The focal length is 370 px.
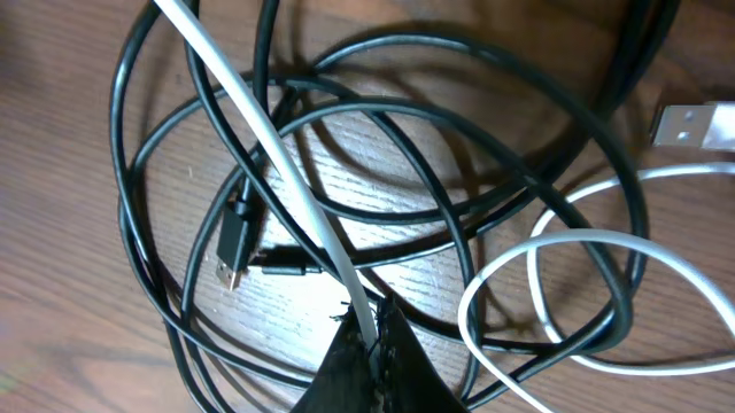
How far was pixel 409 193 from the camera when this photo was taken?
14.1cm

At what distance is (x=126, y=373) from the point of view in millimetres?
212

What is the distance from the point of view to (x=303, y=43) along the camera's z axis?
5.10 inches

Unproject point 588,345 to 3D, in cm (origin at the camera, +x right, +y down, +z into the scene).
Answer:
(8.2, 5.2, 13.5)

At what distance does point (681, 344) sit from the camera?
141mm

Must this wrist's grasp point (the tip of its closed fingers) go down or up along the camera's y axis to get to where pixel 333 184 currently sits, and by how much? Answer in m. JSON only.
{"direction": "up", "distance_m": 0.043}

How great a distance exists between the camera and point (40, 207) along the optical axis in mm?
180

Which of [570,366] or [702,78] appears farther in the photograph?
[570,366]

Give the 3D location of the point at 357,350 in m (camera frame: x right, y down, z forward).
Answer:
(-0.001, 0.028, 0.072)

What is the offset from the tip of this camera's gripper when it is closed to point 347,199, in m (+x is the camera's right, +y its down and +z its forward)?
(-0.006, -0.037, 0.052)

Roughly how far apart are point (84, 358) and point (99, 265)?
72 mm

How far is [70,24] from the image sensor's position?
0.144 metres

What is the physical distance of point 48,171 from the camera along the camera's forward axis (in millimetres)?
172

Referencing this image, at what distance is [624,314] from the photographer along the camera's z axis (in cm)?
11.2

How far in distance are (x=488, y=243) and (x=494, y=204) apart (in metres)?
0.018

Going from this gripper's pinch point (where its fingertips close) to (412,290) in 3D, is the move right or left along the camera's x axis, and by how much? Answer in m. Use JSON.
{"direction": "right", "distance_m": 0.021}

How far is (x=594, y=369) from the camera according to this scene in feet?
0.499

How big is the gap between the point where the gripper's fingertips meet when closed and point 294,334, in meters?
0.092

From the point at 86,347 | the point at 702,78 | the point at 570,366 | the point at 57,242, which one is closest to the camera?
the point at 702,78

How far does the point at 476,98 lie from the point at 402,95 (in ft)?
0.081

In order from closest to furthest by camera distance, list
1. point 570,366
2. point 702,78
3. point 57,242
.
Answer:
point 702,78 < point 570,366 < point 57,242

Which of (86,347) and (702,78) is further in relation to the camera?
(86,347)

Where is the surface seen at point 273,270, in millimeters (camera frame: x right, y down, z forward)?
(-38, 28, 157)

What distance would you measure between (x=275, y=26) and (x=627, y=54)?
113 millimetres

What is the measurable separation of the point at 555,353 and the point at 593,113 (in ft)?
0.286

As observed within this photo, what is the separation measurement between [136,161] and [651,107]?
0.628ft

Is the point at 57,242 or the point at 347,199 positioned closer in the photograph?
the point at 347,199
